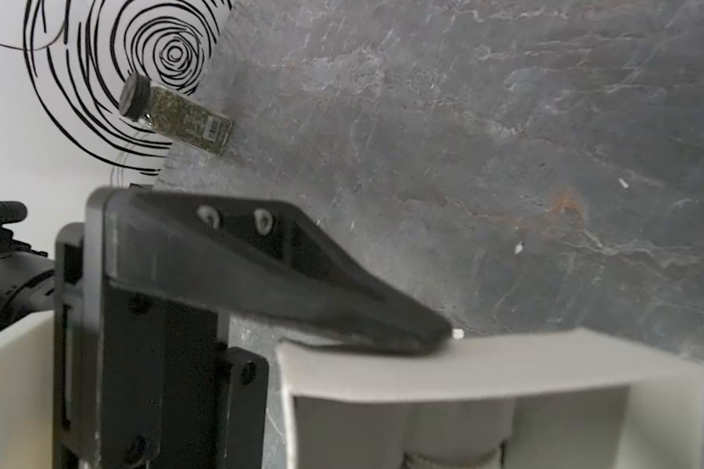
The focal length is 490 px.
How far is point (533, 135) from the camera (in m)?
0.259
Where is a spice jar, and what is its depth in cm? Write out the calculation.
Pixel: (179, 118)
Opposite edges: (122, 90), (228, 140)
Size in the image = √((228 − 122)² + (140 − 90)²) = 117 px
Actual size ≈ 11.2 cm
Depth = focal length × actual size / size in the image = 490 × 11.2 / 117 = 46.9 cm
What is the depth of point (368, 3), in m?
0.384
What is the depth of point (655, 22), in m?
0.224
